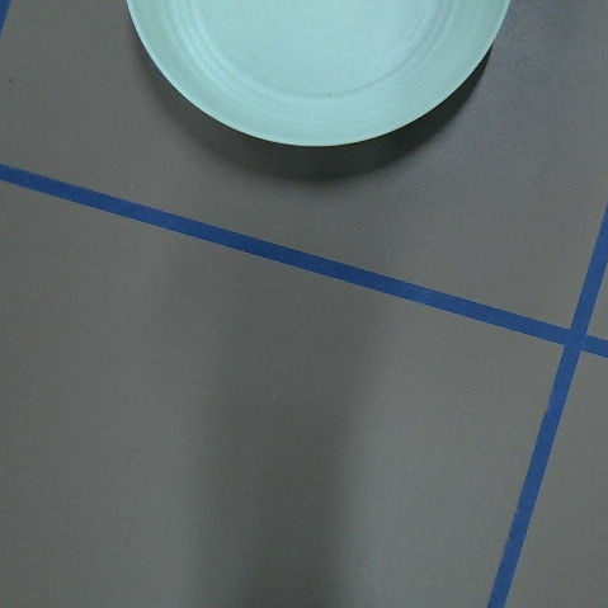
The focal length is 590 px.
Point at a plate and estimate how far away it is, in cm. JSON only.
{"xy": [292, 71], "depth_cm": 35.7}
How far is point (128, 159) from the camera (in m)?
0.367
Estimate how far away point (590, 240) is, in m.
0.359
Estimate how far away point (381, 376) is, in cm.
36.3
